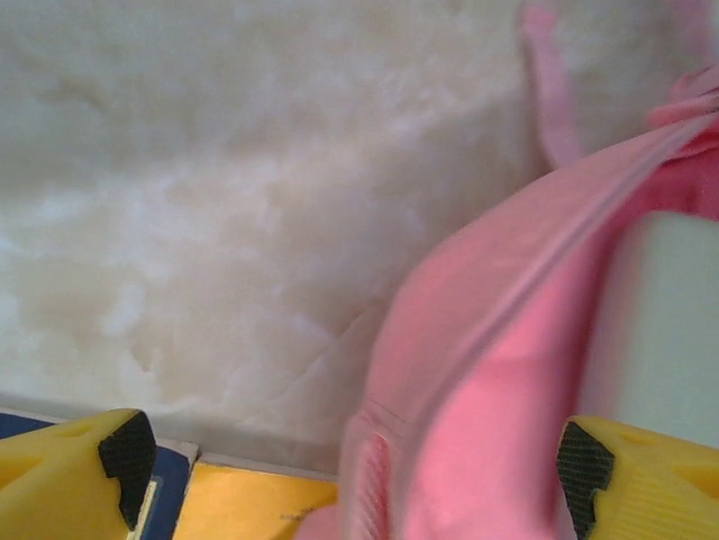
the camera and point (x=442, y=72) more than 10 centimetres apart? Yes.
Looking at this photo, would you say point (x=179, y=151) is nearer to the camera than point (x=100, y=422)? No.
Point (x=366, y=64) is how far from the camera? About 25.3 centimetres.
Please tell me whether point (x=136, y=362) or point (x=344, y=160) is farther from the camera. Point (x=344, y=160).
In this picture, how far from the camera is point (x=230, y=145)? About 22.7 centimetres.
